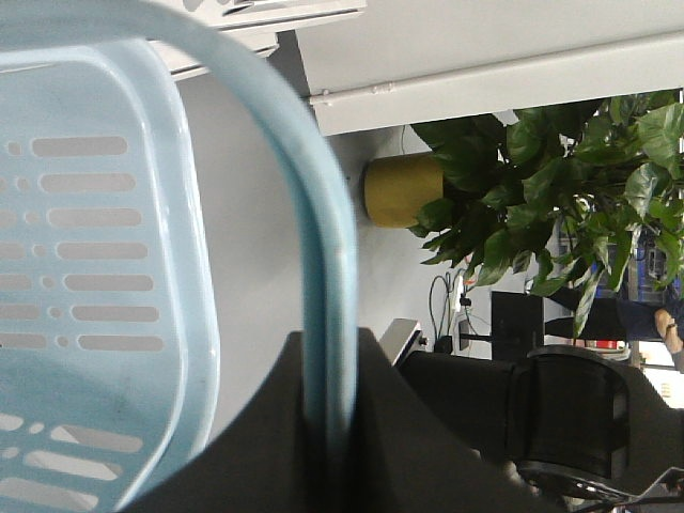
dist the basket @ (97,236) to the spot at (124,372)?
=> 6.8 centimetres
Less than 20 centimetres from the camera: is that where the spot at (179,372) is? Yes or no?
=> No
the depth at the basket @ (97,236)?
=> 24.7 centimetres
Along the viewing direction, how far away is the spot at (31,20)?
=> 11.4 centimetres
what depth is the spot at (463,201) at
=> 148.3 centimetres
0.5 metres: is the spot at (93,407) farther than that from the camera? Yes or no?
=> No
